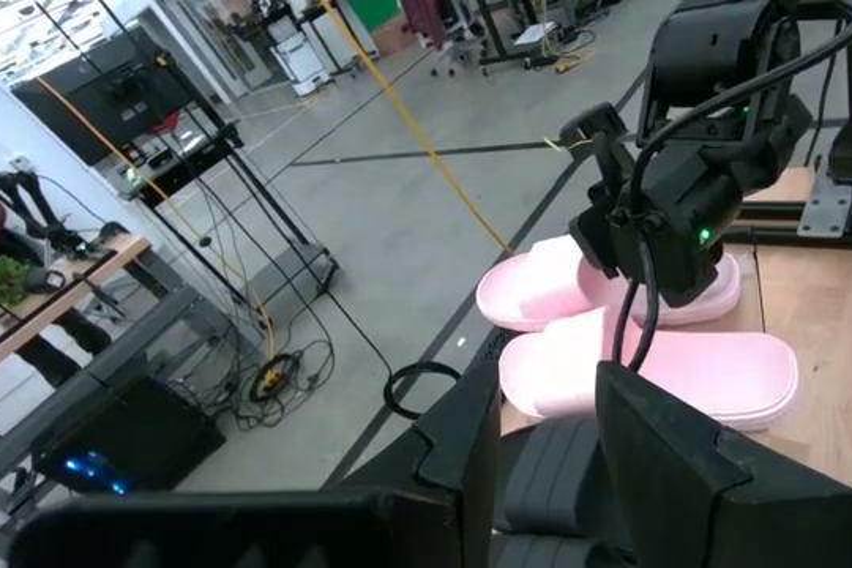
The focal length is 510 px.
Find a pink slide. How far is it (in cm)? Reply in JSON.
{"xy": [545, 286], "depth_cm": 53.7}
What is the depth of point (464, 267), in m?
2.49
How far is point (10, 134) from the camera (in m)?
2.17
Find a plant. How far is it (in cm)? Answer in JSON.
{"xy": [8, 270], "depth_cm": 214.5}
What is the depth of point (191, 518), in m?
0.03
